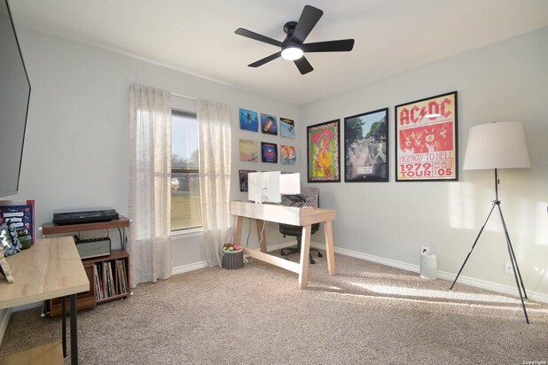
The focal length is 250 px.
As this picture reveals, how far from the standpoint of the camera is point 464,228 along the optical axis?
8.86 ft

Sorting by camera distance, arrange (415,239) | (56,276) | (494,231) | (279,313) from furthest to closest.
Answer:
1. (415,239)
2. (494,231)
3. (279,313)
4. (56,276)

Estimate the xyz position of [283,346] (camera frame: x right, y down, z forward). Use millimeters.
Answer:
(65, 1117, 1697)

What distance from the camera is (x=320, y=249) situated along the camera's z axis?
409 cm

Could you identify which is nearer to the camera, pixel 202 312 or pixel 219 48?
pixel 202 312

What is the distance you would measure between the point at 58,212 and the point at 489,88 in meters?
4.39

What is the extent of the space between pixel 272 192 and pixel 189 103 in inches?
62.3

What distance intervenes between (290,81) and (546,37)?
2526 millimetres

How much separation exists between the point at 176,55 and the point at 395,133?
279 centimetres

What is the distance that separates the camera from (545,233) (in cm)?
224

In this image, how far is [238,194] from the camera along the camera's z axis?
3.67 meters

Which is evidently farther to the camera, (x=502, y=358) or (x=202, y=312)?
(x=202, y=312)

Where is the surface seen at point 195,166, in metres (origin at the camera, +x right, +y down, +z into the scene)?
(-1.03, -0.21, 3.29)

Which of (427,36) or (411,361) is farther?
(427,36)

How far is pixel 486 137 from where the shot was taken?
7.21 ft

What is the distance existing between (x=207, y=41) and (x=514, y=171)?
326 centimetres

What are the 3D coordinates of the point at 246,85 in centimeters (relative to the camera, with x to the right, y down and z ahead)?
(-38, -139, 358)

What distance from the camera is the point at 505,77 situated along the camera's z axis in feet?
8.00

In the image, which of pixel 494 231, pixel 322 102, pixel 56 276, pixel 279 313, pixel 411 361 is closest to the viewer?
pixel 56 276

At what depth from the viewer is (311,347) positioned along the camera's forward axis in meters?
1.69

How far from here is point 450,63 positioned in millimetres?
2777

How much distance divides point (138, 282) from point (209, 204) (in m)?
1.15

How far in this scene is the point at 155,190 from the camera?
2842 mm
